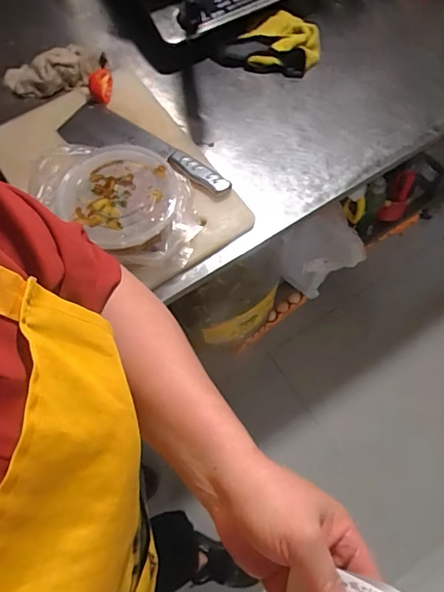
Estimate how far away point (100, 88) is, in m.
0.73
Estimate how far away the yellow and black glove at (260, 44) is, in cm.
80.0
